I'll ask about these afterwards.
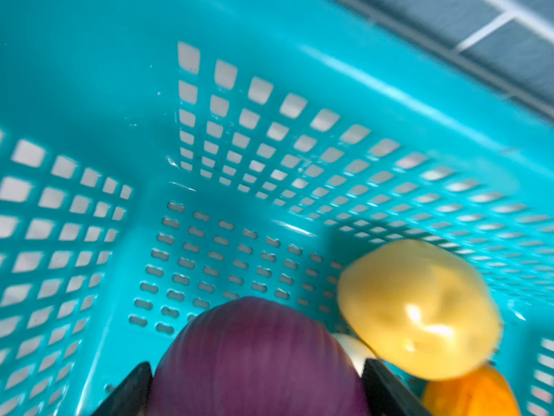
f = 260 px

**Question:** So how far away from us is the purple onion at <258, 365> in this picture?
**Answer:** 66 mm

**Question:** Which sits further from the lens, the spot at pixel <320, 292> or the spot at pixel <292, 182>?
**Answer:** The spot at pixel <320, 292>

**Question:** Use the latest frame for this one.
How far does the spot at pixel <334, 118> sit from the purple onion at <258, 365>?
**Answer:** 68 mm

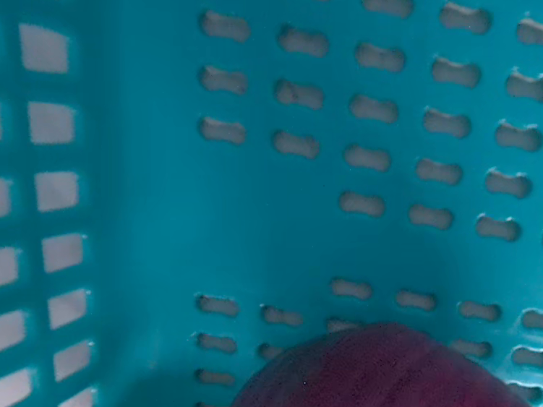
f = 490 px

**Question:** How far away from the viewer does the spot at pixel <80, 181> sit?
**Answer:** 110 mm

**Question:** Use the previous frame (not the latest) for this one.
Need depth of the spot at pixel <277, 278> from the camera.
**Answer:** 164 mm

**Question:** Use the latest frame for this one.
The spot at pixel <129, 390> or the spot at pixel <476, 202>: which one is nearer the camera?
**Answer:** The spot at pixel <476, 202>

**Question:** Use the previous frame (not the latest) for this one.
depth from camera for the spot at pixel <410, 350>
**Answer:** 125 mm

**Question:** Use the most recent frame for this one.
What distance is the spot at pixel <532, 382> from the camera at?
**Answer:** 102 mm

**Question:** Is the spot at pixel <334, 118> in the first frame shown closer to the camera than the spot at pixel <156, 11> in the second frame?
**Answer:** Yes

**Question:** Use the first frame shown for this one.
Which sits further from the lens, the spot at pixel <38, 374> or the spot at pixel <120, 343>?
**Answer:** The spot at pixel <120, 343>

